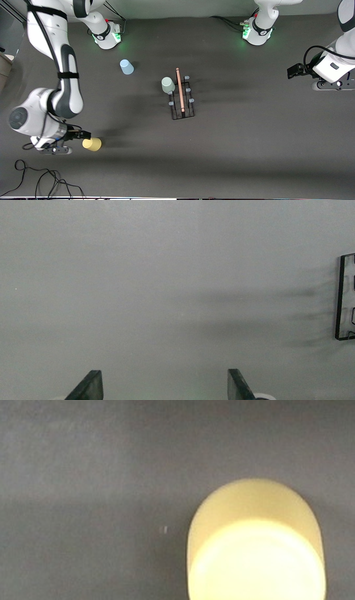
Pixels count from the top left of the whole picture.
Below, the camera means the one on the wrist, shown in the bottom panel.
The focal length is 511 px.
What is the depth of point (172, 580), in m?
0.295
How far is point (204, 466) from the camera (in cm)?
28.9
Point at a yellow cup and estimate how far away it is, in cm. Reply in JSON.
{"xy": [255, 567], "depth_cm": 20.4}
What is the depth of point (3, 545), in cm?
29.5
